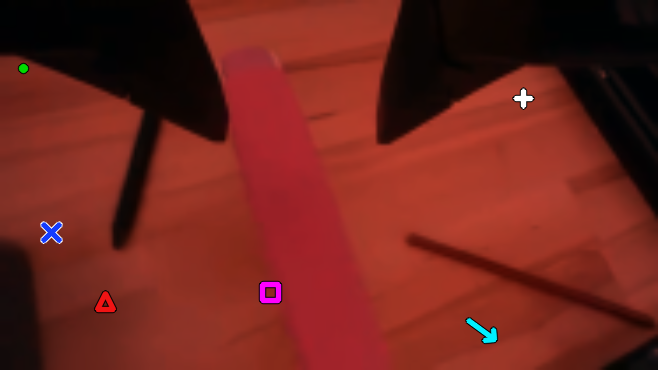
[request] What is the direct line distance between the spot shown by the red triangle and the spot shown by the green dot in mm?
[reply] 150 millimeters.
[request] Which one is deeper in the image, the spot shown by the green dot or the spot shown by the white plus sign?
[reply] The spot shown by the white plus sign.
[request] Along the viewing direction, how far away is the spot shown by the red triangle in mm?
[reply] 163 millimeters.
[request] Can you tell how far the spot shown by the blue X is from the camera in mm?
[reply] 169 millimeters.
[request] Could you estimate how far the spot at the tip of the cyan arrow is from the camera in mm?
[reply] 187 millimeters.
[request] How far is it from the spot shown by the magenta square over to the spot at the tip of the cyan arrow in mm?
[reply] 129 millimeters.
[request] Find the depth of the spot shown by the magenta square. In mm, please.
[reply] 177 millimeters.
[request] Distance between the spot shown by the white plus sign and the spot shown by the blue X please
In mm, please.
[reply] 319 millimeters.
